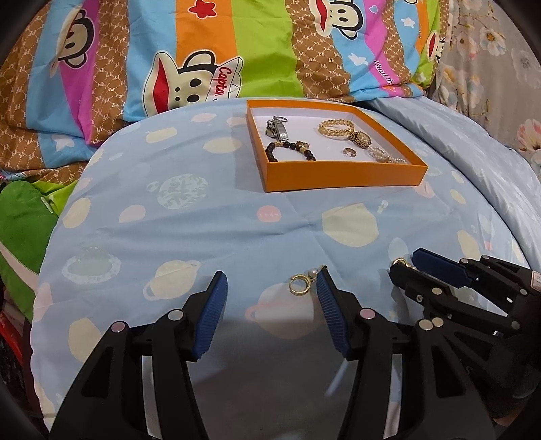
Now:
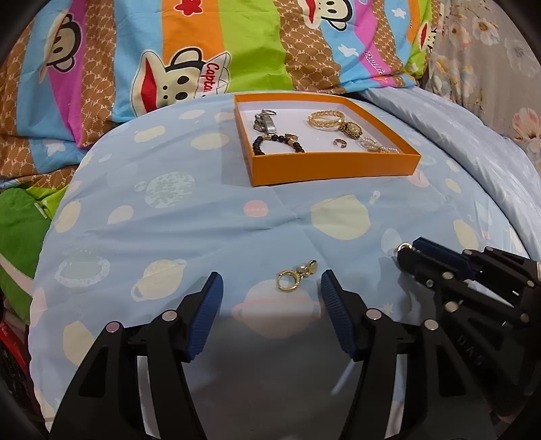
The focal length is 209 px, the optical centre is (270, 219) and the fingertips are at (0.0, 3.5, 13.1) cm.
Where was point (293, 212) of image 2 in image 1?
[305, 218]
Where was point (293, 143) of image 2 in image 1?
[305, 150]
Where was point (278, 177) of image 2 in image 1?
[291, 184]
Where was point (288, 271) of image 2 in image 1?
[300, 275]
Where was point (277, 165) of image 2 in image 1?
[290, 171]
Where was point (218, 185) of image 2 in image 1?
[231, 190]
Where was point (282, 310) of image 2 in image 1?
[293, 312]
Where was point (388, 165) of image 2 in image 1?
[395, 175]
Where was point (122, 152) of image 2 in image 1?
[133, 151]
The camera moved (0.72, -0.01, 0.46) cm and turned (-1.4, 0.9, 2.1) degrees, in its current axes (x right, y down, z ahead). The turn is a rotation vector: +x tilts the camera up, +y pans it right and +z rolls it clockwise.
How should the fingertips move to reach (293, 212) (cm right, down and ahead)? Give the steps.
In image 1: (305, 218)
Lens distortion: small
Corrected for the turn = (305, 218) rotated by (1.4, -0.9, -2.1) degrees = (301, 212)
Shift in x = 301 − 293 = 8 px, too small to triangulate
Estimated depth ≈ 16.6 cm
Right of the camera = (x − centre x) × depth ÷ focal length = (293 − 270) × 16.6 ÷ 209 = 1.8 cm
Down from the camera = (y − centre y) × depth ÷ focal length = (212 − 219) × 16.6 ÷ 209 = -0.6 cm
Offset = (right, down, depth) − fingertips = (1.8, -0.6, 16.6) − (0.0, 3.5, 13.1) = (1.8, -4.1, 3.5) cm
Between the fingers? no
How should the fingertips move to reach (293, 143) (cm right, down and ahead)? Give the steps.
In image 1: (305, 150)
Lens distortion: small
Corrected for the turn = (305, 150) rotated by (1.4, -0.9, -2.1) degrees = (299, 143)
Shift in x = 299 − 293 = 6 px, too small to triangulate
Estimated depth ≈ 23.2 cm
Right of the camera ≈ 2.7 cm
Down from the camera ≈ -9.0 cm
Offset = (right, down, depth) − fingertips = (2.7, -9.0, 23.2) − (0.0, 3.5, 13.1) = (2.7, -12.5, 10.1) cm
Between the fingers? no
